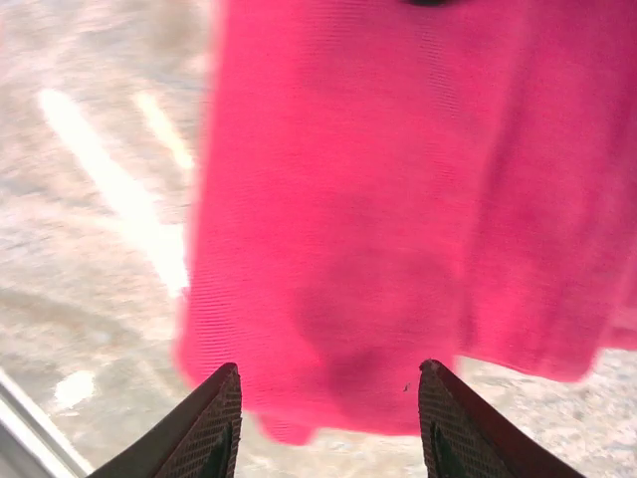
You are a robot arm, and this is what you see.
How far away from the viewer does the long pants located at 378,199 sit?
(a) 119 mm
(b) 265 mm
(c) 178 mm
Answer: (a) 119 mm
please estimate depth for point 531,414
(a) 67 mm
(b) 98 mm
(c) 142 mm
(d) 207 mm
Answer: (d) 207 mm
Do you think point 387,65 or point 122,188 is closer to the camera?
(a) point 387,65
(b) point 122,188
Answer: (a) point 387,65
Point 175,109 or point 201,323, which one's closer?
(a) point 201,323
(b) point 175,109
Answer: (a) point 201,323
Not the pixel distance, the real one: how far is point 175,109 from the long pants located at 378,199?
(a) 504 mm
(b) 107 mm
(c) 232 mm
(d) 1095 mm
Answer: (b) 107 mm
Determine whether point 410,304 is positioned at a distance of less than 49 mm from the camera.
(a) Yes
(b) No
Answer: (b) No
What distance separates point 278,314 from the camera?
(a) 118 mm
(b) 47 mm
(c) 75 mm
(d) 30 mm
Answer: (a) 118 mm
